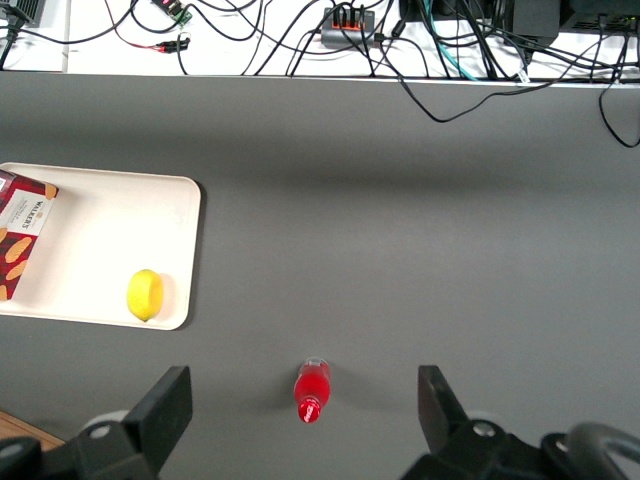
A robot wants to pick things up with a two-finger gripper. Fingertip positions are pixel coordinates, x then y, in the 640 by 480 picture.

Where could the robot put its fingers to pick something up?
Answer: [[285, 403], [334, 397]]

